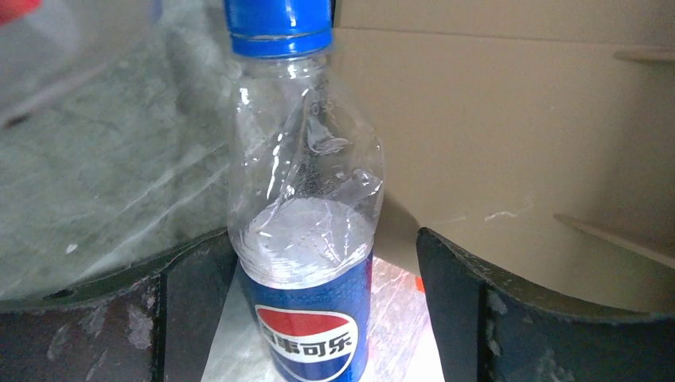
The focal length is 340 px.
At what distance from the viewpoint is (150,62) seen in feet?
0.335

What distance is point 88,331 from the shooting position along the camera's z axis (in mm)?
63

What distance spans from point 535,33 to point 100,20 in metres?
0.124

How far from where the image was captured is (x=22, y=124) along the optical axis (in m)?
0.081

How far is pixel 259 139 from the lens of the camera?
0.336ft

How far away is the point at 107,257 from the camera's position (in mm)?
107

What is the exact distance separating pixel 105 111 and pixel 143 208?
3.3 centimetres

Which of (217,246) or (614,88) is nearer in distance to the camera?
(614,88)

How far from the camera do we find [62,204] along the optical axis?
0.304 feet

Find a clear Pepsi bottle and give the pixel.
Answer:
[306, 199]

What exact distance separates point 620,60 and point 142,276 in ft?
0.464

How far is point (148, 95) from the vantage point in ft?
0.342

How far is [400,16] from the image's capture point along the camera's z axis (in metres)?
0.134

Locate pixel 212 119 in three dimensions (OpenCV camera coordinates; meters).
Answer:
(-0.046, -0.027, 0.127)

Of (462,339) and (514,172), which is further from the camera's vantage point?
(514,172)

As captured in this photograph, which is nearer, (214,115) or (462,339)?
(462,339)

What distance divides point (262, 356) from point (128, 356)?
143 millimetres

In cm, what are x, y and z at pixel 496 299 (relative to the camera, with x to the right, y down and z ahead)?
(3.5, 2.4, 7.6)
